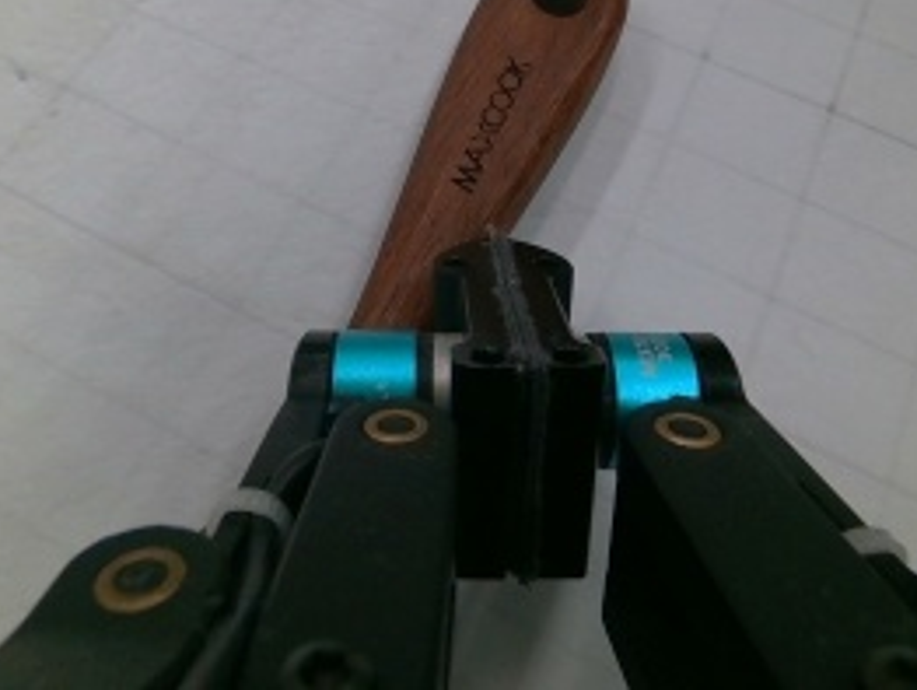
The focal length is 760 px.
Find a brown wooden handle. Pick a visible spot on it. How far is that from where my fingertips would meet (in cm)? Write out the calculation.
Where the fingertips would meet: at (485, 319), depth: about 11.4 cm
Brown wooden handle: at (547, 22), depth: about 10.6 cm
Ahead = object depth - fingertip depth = 10.6 - 11.4 = -0.8 cm
Right of the fingertips: about 0.8 cm
Down from the fingertips: about -4.2 cm
Total distance = sqrt(ahead^2 + right^2 + down^2) = sqrt((-0.8)^2 + 0.8^2 + (-4.2)^2) = 4.3 cm
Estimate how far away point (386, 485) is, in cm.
6.3
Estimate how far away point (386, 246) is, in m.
0.10
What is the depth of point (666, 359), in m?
0.08
